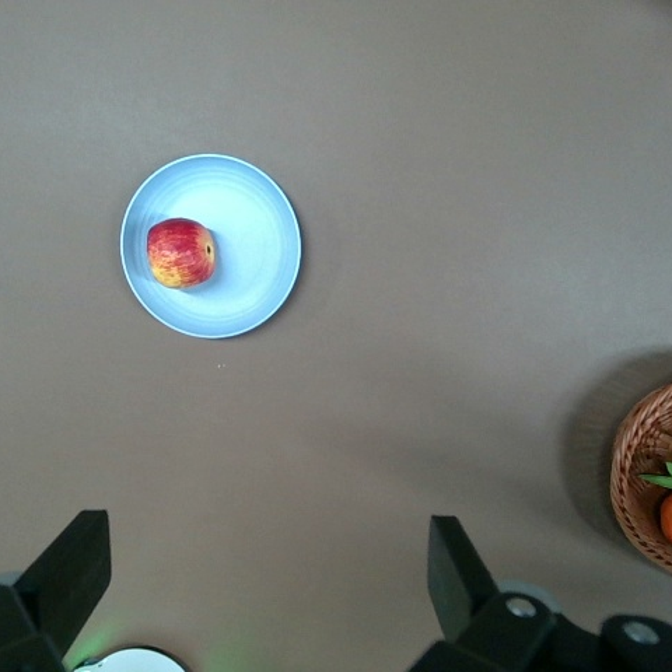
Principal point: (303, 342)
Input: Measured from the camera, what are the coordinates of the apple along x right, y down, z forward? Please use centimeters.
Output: (-12.4, -9.8, 54.4)
